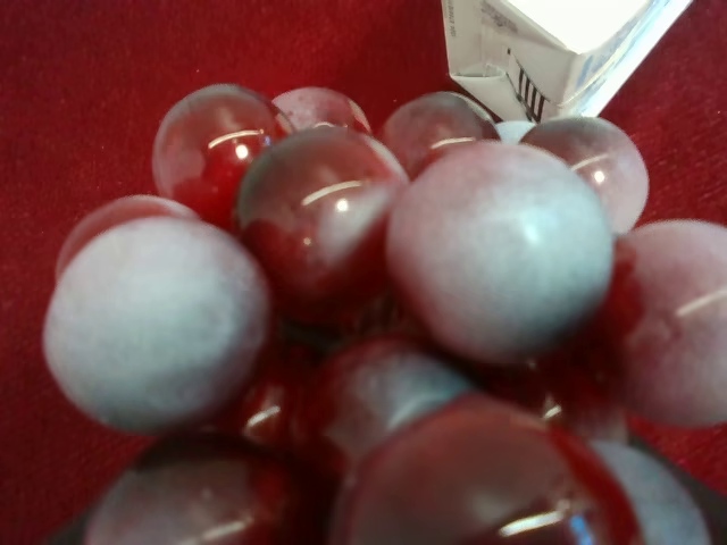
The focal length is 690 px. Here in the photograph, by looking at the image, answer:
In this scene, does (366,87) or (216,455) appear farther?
(366,87)

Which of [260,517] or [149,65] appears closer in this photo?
[260,517]

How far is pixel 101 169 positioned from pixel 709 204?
18.2cm

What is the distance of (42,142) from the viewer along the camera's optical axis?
23.0 cm

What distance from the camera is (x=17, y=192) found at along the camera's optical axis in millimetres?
227

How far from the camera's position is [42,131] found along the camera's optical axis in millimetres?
231

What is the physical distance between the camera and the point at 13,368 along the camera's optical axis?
213 millimetres

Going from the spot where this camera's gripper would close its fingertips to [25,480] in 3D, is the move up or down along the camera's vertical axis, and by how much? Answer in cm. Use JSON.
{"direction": "down", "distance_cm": 3.3}

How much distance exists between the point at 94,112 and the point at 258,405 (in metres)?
0.18

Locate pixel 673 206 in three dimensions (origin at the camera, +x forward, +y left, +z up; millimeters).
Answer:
(194, -85, 19)

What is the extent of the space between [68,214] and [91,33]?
64 mm

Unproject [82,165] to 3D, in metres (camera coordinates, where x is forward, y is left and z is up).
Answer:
(0.225, 0.092, 0.035)

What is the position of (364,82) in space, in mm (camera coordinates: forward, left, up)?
(217, 1, 60)

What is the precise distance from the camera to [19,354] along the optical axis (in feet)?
0.70

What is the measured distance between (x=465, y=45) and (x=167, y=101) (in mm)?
101

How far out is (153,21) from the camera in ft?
0.77

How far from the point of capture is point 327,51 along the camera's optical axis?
0.727ft

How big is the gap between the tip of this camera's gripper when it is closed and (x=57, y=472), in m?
0.13

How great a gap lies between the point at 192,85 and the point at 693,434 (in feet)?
0.59

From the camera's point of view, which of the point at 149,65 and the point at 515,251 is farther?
the point at 149,65

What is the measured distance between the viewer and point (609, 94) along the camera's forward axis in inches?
7.68

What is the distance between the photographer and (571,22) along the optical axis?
0.461 feet

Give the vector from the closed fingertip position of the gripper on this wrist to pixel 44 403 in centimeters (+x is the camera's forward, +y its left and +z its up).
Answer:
(8.9, 10.0, -1.1)

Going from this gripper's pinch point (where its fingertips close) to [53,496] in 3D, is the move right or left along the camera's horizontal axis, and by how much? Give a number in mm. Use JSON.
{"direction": "left", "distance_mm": 94}

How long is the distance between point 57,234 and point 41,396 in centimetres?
5.1
